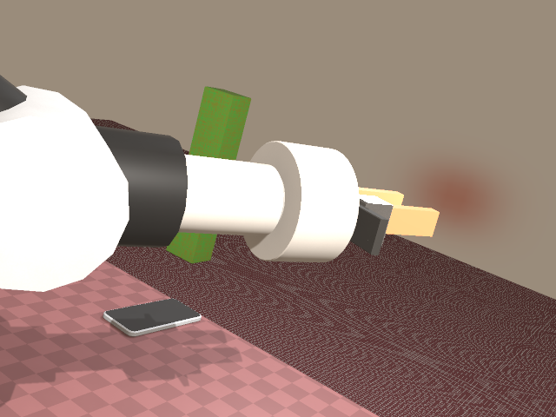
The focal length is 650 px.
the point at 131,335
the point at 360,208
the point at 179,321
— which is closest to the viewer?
the point at 360,208

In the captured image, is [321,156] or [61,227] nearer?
[61,227]

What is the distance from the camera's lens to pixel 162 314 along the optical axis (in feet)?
3.146

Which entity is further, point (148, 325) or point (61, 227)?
point (148, 325)

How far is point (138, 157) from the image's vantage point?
32.4 centimetres

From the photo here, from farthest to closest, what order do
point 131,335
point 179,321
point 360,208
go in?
point 179,321 > point 131,335 > point 360,208

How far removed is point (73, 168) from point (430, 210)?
0.808ft

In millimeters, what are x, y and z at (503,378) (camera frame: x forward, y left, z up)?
(2979, -1037, -781)

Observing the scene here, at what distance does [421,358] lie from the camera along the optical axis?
2952 millimetres

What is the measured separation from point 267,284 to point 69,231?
3080mm

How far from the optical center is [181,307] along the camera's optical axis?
1000 mm

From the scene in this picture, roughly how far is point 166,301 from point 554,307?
399.2 cm

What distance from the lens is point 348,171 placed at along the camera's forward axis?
39.0cm

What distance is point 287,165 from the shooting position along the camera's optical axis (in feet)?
1.244

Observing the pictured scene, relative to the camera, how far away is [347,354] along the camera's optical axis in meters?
2.785

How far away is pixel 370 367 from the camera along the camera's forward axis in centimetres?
271.9

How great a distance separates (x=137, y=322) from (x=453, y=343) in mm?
2613

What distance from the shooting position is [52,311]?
35.18 inches

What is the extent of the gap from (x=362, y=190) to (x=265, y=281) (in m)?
2.972

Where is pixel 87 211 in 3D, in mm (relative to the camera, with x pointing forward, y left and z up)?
(293, 86, -1)

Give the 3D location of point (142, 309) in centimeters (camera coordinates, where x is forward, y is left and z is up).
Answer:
(95.4, 20.0, -14.9)
